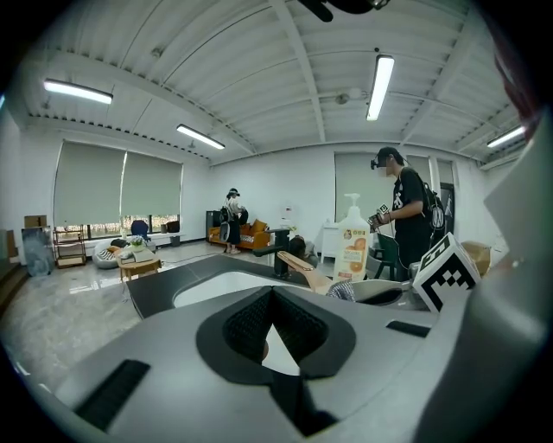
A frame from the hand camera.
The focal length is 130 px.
How far is the spot at column 351, row 112 from me, looking through this camera?
A: 1.73 metres B: 1.02 metres C: 4.93 metres D: 2.92 metres
A
From where this photo was taken, how far away is the spot at column 358, row 190?
A: 2.73 metres B: 1.52 metres
A
Could you figure out which of the spot at column 345, row 278 and the spot at column 361, row 184 is farther away?
A: the spot at column 345, row 278 B: the spot at column 361, row 184
B
Estimate how far the spot at column 347, row 171 lies from the spot at column 361, row 184 in the physical scene.
A: 1.62 metres B: 0.24 metres C: 0.45 metres D: 0.86 metres
C
How far into the scene is the spot at column 206, row 133, counting from the camera?
A: 1.60 metres B: 2.56 metres
B
depth of the spot at column 347, row 171
A: 2.78 metres B: 1.62 metres
A
